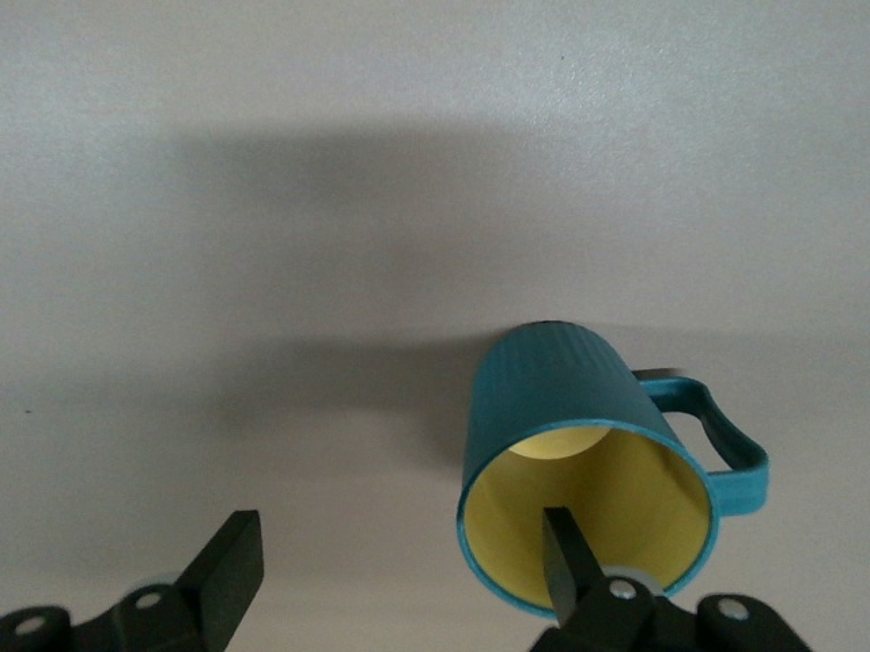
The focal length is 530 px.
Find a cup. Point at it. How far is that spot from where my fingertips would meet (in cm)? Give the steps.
Where the fingertips would meet: at (403, 519), depth ~ 16.4 cm
Cup: at (627, 482), depth ~ 22.0 cm
Forward = object depth - fingertip depth = 22.0 - 16.4 = 5.6 cm
Right of the fingertips ~ 9.0 cm
Down from the fingertips ~ 0.5 cm
Straight-line distance = sqrt(forward**2 + right**2 + down**2) = sqrt(5.6**2 + 9.0**2 + 0.5**2) = 10.6 cm
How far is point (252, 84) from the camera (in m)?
0.220
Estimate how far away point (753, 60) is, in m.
0.203
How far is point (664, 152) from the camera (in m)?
0.217
